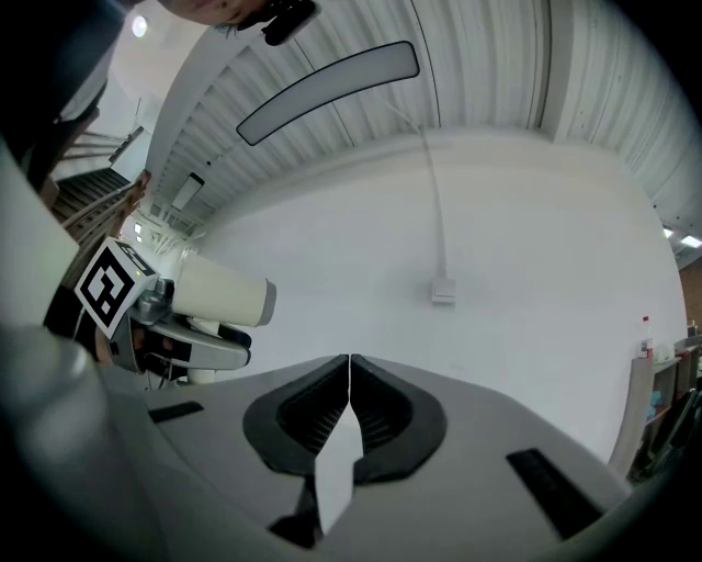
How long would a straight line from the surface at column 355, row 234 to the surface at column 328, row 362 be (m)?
0.777 m

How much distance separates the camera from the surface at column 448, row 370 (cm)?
46.9 cm

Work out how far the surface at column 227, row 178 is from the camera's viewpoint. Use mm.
1665 mm

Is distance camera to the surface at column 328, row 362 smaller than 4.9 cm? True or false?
false

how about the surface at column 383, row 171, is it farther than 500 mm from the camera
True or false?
true

